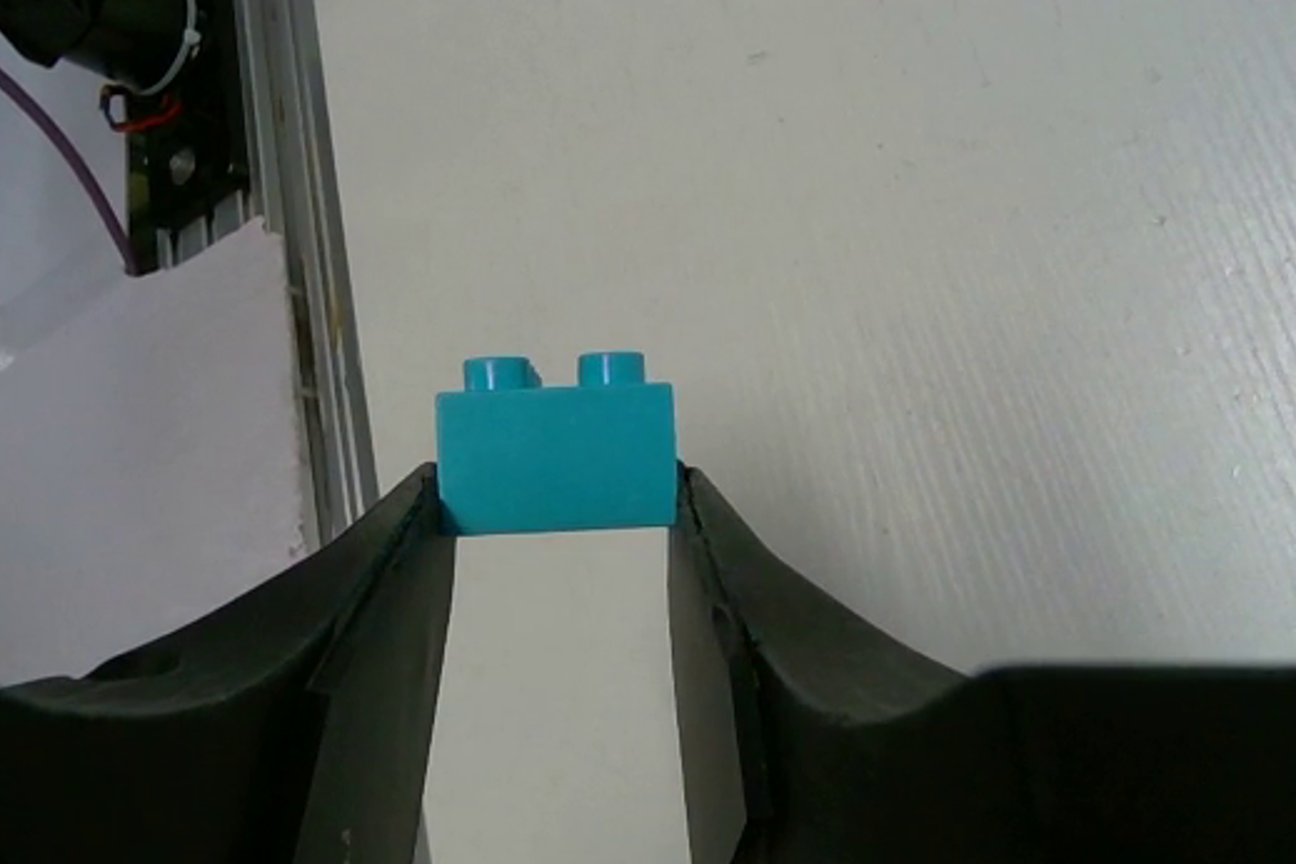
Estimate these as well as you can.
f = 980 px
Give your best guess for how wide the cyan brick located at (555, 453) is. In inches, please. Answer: 0.7in
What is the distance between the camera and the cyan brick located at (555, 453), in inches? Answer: 5.1in
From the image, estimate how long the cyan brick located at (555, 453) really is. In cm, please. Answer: 3.1cm
